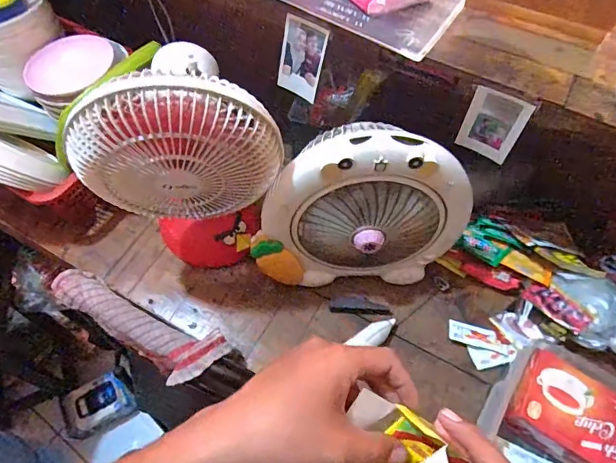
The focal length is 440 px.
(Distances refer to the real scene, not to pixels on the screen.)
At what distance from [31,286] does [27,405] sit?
24.39 inches

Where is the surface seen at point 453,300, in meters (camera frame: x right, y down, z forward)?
(0.214, 0.101, 0.647)

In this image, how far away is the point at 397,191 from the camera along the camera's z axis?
490mm

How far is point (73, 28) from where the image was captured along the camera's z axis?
74.6cm

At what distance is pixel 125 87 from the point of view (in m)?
0.372

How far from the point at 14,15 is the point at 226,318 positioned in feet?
1.971

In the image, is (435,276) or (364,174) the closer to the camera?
(364,174)

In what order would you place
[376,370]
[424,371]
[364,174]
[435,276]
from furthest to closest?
1. [435,276]
2. [424,371]
3. [364,174]
4. [376,370]

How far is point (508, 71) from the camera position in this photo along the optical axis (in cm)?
44.9

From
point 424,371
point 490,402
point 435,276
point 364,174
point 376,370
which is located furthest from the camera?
point 435,276

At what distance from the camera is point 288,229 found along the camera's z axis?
54.7 centimetres

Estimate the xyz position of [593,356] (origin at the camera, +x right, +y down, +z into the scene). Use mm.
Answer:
(396, 173, 612)

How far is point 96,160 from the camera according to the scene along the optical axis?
41.1cm

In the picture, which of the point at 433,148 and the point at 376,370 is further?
the point at 433,148

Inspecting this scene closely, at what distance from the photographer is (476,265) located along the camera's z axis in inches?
25.89

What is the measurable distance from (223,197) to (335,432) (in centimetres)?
29.0

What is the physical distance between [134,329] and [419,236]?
377mm

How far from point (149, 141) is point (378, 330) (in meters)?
0.382

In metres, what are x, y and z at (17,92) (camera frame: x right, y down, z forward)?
(-0.521, -0.249, 0.777)

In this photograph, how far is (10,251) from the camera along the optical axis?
1.002 metres

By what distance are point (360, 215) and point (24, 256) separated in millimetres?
829

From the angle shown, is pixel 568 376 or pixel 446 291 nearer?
pixel 568 376

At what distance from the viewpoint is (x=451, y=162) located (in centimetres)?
47.7
